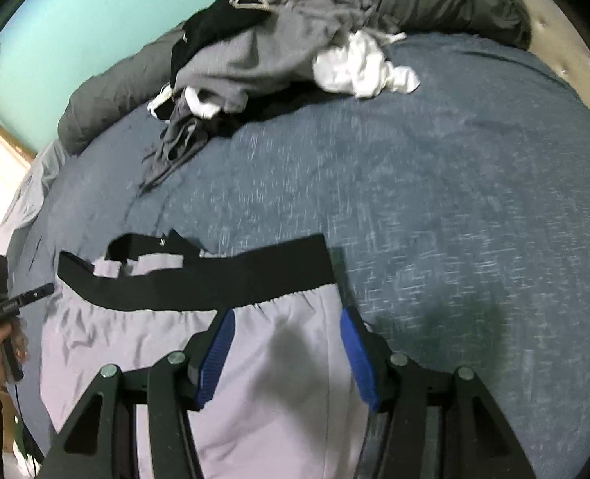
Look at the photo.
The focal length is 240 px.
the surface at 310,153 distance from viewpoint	244 millimetres.
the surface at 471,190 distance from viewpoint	169 millimetres.
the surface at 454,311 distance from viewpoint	135 millimetres.
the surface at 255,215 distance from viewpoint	226 millimetres.
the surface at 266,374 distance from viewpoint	120 millimetres.
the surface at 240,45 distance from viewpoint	235 millimetres.
